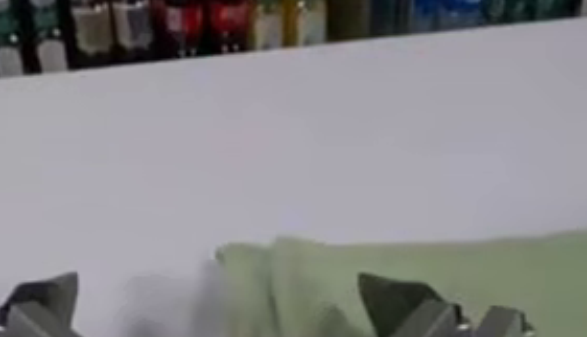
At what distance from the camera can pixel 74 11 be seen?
1066mm

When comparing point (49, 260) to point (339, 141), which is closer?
point (49, 260)

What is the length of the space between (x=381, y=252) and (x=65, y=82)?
0.654 feet

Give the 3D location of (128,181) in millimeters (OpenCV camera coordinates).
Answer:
(-74, 6, 300)

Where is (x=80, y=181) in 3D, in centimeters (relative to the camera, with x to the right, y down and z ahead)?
(-9.6, 0.6, 30.0)

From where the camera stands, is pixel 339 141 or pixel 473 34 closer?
pixel 339 141

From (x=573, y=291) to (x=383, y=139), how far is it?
0.343ft

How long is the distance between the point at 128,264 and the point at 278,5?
0.928m

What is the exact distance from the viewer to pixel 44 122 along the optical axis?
0.336 m

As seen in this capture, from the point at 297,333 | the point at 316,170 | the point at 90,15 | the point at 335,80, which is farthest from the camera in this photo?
the point at 90,15

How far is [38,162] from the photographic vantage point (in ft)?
1.018

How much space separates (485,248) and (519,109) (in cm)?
10.0

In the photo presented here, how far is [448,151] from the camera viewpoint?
1.048 feet

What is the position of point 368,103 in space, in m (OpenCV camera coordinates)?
(0.035, -0.032, 0.350)

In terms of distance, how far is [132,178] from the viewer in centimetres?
30.1

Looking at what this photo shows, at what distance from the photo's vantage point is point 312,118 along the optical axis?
33.9 cm

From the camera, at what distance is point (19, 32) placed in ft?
3.518

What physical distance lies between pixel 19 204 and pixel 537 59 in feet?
0.897

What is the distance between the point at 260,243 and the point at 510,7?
106.5 centimetres

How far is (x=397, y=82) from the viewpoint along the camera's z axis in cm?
36.6

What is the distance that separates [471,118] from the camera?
0.340 m

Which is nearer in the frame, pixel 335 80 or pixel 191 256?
pixel 191 256

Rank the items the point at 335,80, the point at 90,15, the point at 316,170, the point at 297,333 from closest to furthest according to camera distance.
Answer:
1. the point at 297,333
2. the point at 316,170
3. the point at 335,80
4. the point at 90,15
